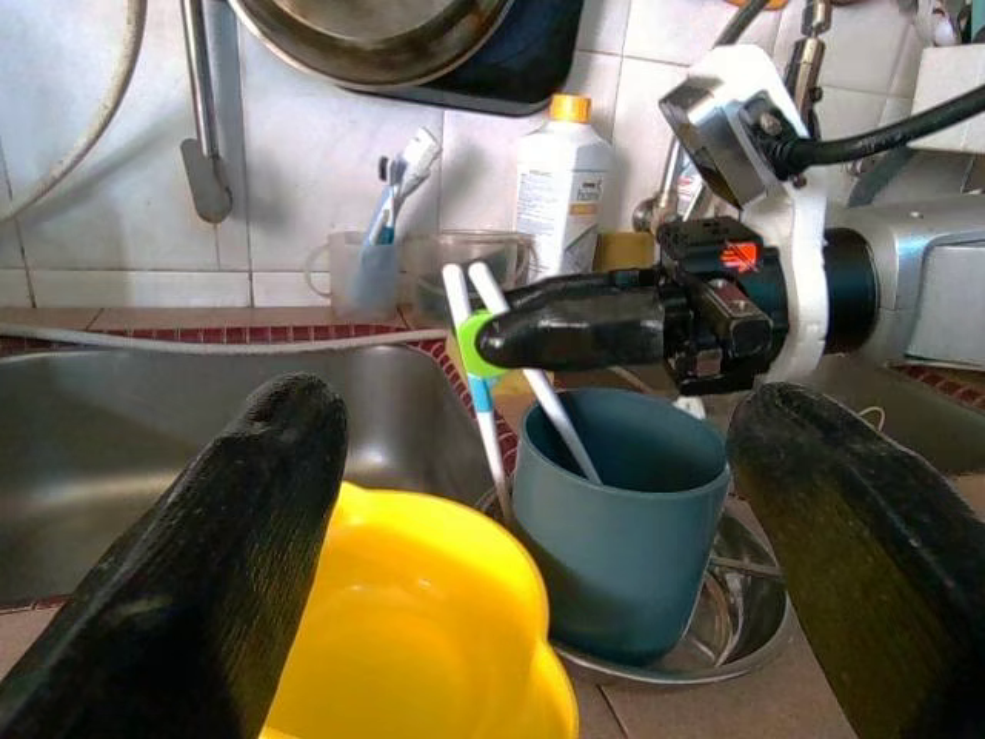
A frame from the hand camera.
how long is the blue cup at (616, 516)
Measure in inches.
4.2

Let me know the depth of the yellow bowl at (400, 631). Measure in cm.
22.7

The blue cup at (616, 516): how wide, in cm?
7.6

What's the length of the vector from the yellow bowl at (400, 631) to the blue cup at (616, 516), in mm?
91

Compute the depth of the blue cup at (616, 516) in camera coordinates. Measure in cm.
21.0

